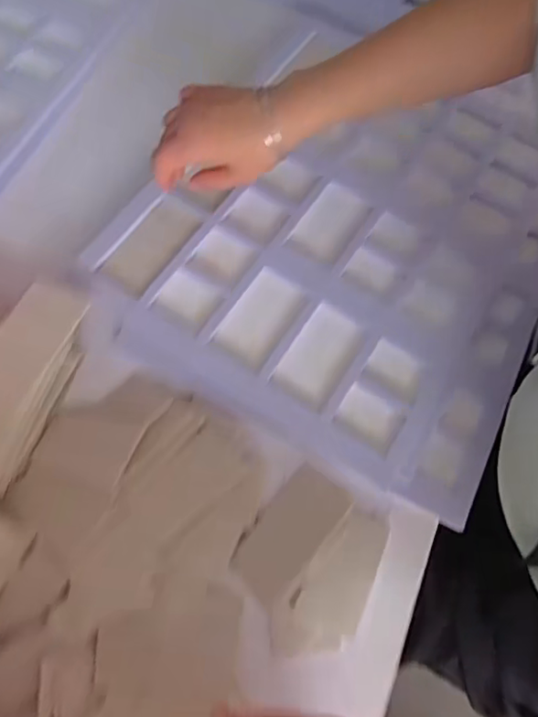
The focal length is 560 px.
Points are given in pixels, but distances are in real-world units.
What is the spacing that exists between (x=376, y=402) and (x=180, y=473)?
175mm

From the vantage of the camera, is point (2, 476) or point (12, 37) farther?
point (12, 37)

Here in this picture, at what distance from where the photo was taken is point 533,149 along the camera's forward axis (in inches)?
22.36

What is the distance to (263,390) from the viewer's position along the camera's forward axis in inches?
19.87

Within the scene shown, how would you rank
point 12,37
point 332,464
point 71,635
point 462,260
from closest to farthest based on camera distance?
1. point 71,635
2. point 332,464
3. point 462,260
4. point 12,37

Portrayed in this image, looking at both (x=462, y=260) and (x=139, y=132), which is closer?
(x=462, y=260)

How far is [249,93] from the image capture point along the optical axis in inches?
17.17

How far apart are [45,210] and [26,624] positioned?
415mm

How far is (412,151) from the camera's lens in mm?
558

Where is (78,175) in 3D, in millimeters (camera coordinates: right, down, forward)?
(-216, -213, 654)

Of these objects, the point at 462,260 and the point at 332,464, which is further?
the point at 462,260

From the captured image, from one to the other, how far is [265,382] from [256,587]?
0.532 ft

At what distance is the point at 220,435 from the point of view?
50.7cm

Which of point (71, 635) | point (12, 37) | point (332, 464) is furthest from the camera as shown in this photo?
point (12, 37)

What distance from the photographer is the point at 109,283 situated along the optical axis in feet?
1.739

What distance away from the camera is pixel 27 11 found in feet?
2.096

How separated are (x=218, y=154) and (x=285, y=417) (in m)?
0.228

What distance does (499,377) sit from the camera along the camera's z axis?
515mm

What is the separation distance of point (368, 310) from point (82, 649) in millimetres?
337

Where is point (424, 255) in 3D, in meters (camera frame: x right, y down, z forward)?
(0.154, -0.103, 0.536)

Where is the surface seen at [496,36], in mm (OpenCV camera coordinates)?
(158, -224, 352)

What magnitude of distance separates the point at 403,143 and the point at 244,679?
49.8 centimetres

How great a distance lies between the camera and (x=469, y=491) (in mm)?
496
